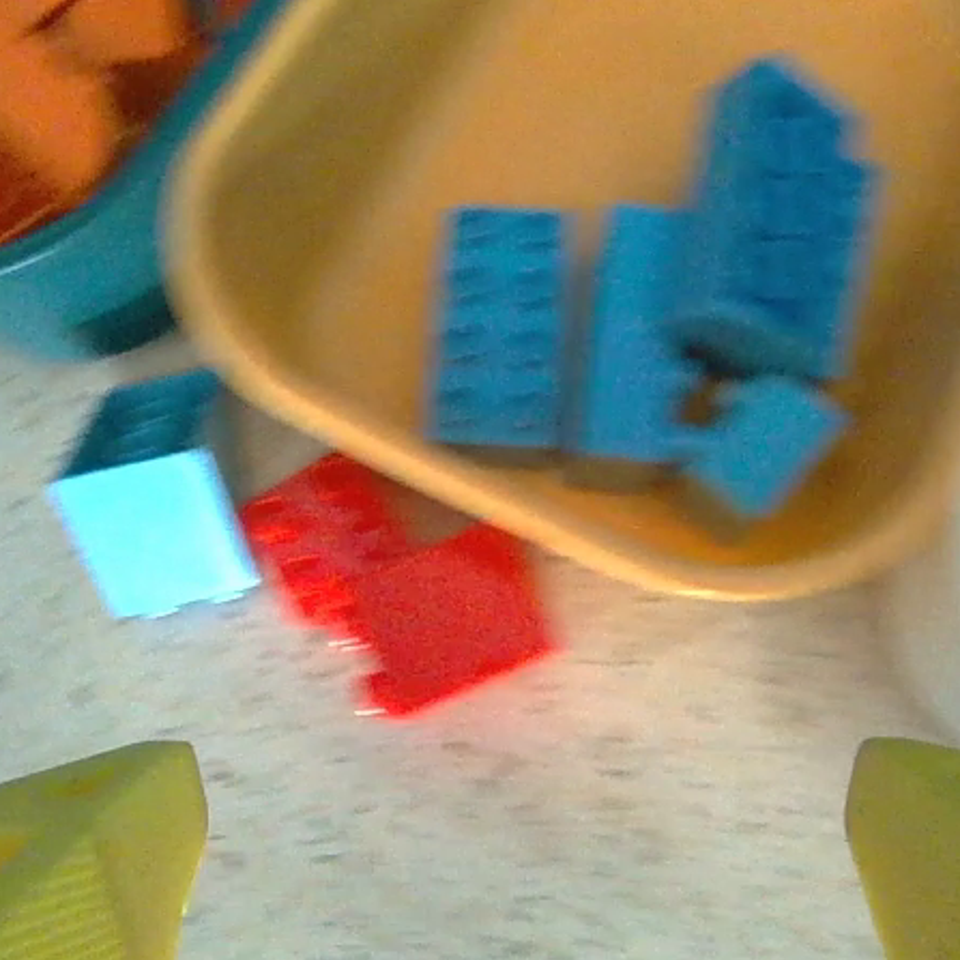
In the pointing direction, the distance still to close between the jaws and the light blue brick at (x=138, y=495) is 0.091 m.
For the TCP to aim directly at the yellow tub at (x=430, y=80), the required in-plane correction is 0.026 m to the left and 0.066 m up.
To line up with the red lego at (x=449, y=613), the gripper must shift left.
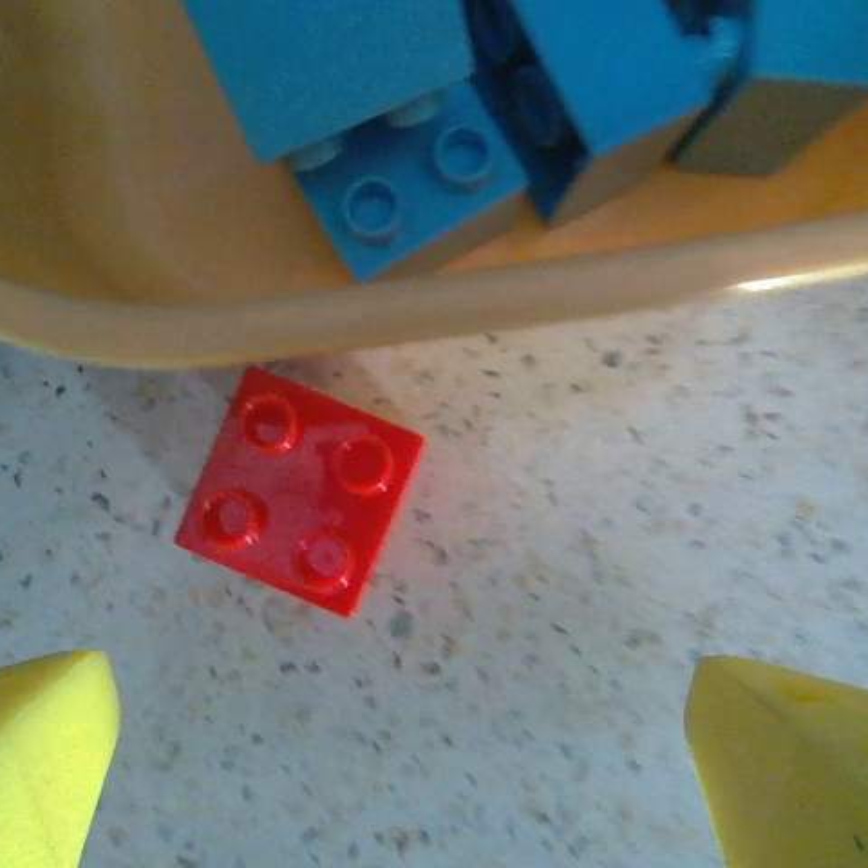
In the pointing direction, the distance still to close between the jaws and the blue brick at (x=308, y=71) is 0.033 m.
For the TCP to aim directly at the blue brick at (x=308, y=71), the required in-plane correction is 0.012 m to the left and 0.073 m up.
